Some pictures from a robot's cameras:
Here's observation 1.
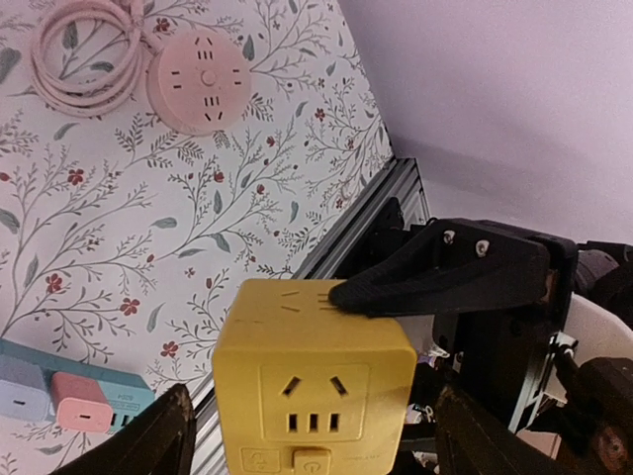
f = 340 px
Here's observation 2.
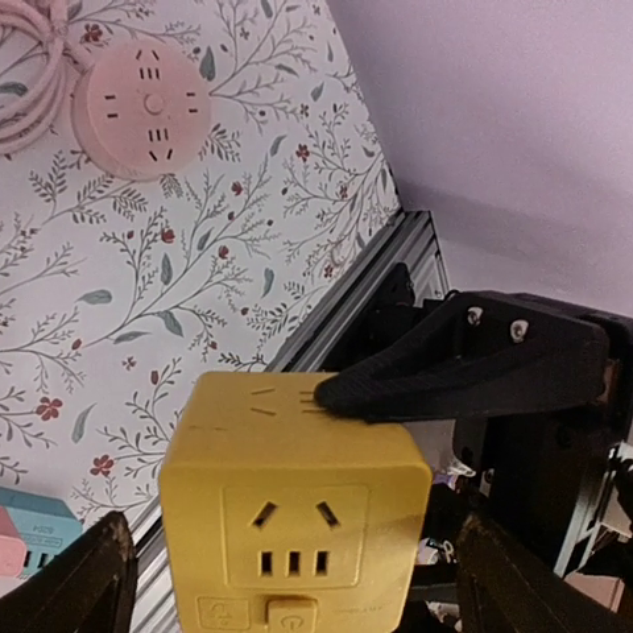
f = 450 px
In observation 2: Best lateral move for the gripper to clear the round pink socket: right.
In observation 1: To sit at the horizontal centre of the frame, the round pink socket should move right.
